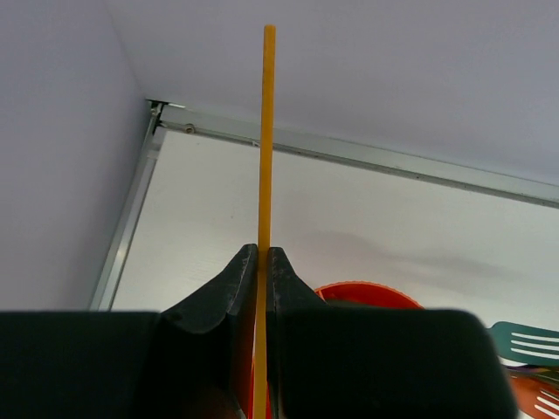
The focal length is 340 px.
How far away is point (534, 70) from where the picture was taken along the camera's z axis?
248mm

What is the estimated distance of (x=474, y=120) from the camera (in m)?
0.311

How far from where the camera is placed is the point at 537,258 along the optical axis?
35.3cm

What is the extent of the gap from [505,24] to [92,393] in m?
0.287

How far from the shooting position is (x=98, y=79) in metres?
0.284

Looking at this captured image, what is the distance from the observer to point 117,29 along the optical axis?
0.288m

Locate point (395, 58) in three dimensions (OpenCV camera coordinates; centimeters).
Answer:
(9.2, -12.2, 26.2)

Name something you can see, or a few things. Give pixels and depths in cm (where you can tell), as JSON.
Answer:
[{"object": "metal rail", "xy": [368, 159], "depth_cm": 37.9}, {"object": "yellow chopstick", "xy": [265, 131]}, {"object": "teal fork", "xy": [528, 340]}]

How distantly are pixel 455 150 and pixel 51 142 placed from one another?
371 millimetres

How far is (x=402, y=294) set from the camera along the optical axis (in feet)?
0.727

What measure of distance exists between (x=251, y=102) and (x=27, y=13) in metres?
0.194

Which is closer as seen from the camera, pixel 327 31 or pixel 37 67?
pixel 37 67

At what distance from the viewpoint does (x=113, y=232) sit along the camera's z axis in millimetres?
348

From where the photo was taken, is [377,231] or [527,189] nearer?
[377,231]

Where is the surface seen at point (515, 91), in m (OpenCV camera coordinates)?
(0.192, -0.099, 0.270)

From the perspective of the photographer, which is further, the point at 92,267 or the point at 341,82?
the point at 92,267

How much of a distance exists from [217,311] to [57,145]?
0.237 meters

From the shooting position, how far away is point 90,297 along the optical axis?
326 millimetres
